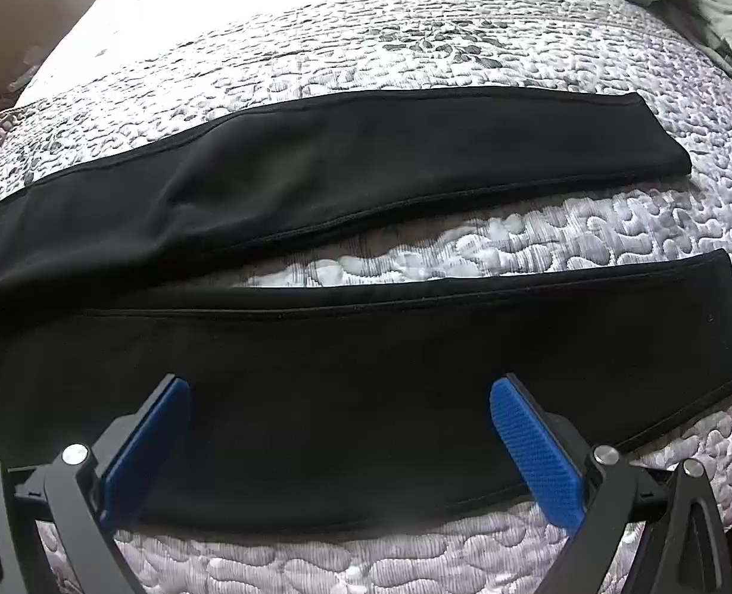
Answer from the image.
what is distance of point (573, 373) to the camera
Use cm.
I'd estimate 19.2 centimeters.
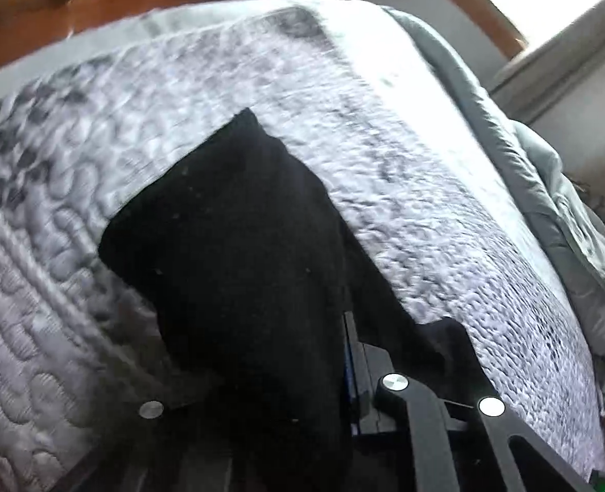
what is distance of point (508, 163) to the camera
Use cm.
I'd estimate 92.5 centimeters.
